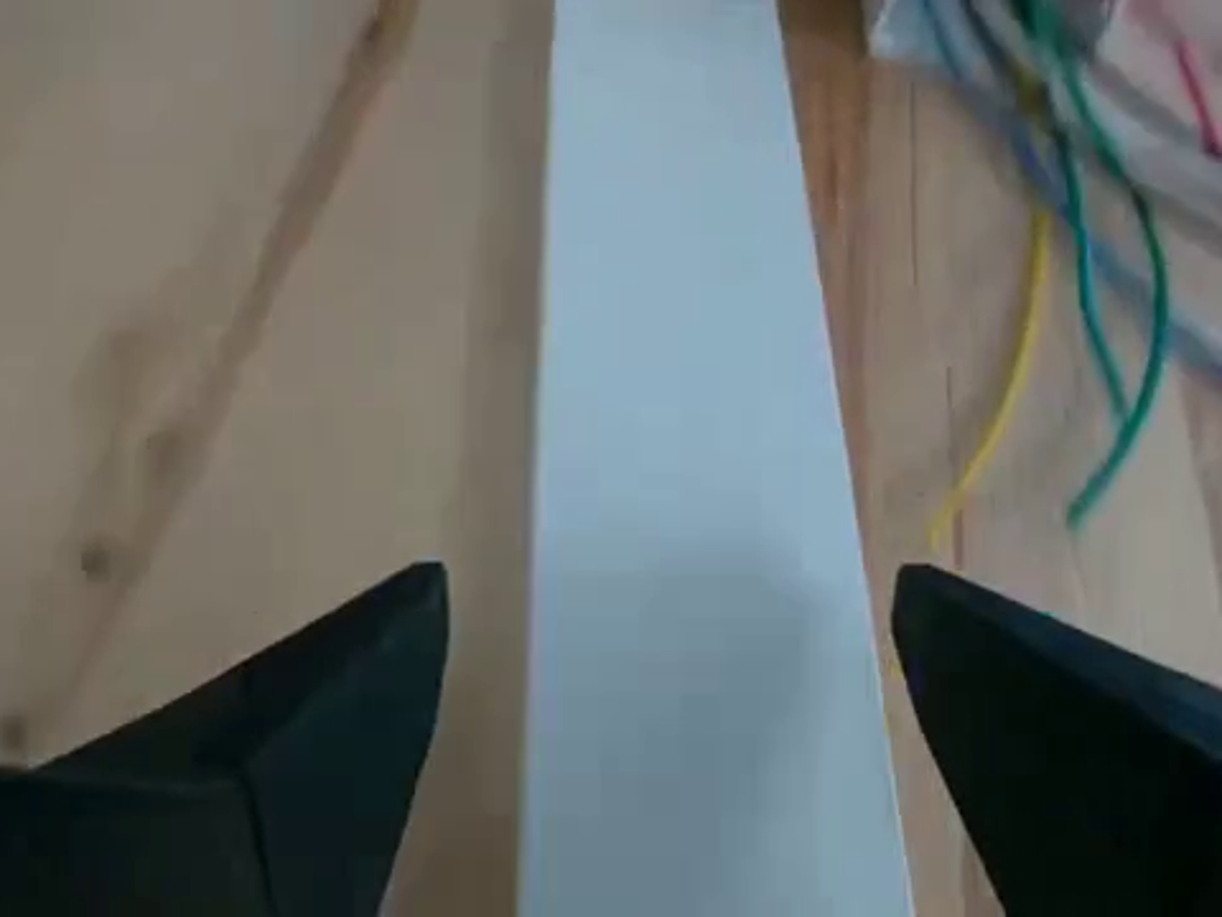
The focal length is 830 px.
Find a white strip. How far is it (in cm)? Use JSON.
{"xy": [709, 780], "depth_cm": 11.4}
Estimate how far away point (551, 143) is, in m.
0.168
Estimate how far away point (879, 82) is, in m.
0.188
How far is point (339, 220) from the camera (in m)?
0.163
